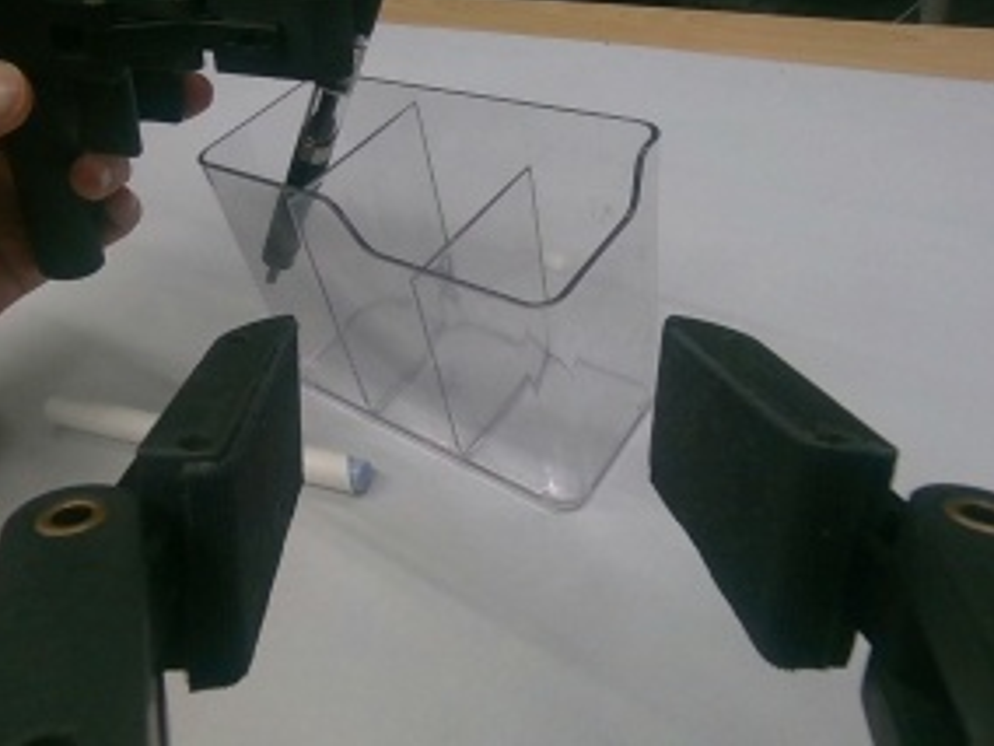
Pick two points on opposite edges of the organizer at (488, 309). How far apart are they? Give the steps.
Physical span ≈ 11.1 cm
Edges: (402, 427), (456, 92)
Span in pixels = √((456 − 402)² + (427 − 92)²) = 339 px
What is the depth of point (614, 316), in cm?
20.3
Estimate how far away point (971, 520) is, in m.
0.061
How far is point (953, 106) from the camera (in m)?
0.344
